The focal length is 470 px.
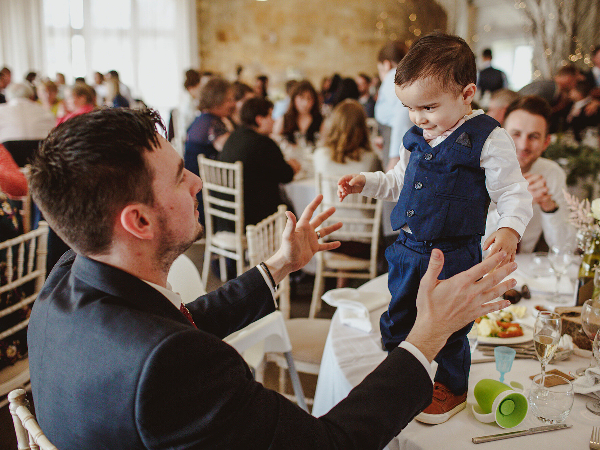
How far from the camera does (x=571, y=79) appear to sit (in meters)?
5.96

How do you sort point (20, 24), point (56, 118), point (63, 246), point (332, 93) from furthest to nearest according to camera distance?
point (20, 24), point (332, 93), point (56, 118), point (63, 246)

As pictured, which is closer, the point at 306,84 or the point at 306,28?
the point at 306,84

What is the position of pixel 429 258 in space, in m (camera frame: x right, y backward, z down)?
(0.27, -0.96, 0.07)

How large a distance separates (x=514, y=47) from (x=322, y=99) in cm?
525

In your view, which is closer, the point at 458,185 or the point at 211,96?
the point at 458,185

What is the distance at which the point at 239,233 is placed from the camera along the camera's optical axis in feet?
11.4

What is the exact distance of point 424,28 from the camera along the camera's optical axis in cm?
1120

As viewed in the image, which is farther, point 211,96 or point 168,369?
point 211,96

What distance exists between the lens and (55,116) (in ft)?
21.7

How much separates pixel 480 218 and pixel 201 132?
11.9 feet

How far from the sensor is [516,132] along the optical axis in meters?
2.08

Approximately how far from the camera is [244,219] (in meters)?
3.73

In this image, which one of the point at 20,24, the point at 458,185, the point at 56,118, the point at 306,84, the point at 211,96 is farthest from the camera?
the point at 20,24

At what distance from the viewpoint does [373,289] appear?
5.67ft

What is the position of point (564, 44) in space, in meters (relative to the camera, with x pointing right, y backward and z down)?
(4.37, -7.70, -2.99)

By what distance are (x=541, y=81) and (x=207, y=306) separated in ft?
8.56

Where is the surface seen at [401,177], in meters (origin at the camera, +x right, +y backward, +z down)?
(0.24, -1.12, -0.11)

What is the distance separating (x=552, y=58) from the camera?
7.82 meters

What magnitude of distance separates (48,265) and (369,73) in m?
10.5

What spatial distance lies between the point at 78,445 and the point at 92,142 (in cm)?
48

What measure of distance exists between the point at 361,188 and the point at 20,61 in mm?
11625

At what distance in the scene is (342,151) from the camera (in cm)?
343
